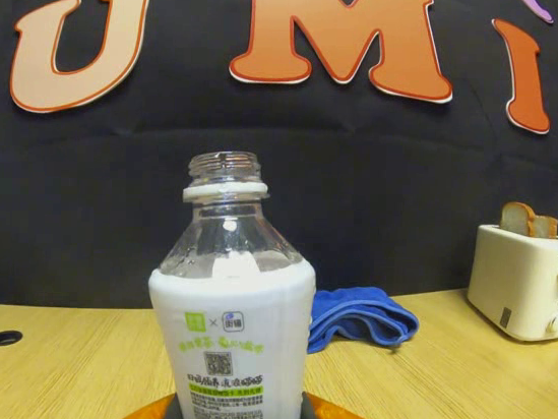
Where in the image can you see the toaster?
[525, 280]

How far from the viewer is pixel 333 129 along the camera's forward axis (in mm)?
456

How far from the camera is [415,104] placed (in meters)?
0.466

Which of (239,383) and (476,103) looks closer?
(239,383)

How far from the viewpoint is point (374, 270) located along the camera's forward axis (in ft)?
1.697

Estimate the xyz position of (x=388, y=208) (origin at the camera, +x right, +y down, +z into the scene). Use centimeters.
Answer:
(17.4, -0.5, 49.6)

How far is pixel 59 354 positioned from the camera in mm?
305

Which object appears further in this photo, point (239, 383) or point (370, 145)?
point (370, 145)

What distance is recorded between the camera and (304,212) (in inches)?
18.70

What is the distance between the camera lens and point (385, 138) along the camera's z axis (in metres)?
0.467

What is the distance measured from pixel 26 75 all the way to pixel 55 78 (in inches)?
2.95

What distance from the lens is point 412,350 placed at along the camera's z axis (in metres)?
0.353

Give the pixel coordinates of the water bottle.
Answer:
[232,344]

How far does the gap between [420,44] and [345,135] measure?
254mm

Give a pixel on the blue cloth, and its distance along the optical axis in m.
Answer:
[362, 317], 0.377 m

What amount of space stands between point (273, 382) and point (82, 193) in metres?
0.456

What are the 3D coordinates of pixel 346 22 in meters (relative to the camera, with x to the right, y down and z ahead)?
(0.116, -0.342, 0.433)

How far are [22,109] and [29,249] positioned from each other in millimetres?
277

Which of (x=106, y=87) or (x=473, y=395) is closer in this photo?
(x=473, y=395)

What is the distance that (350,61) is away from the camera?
17.24 inches
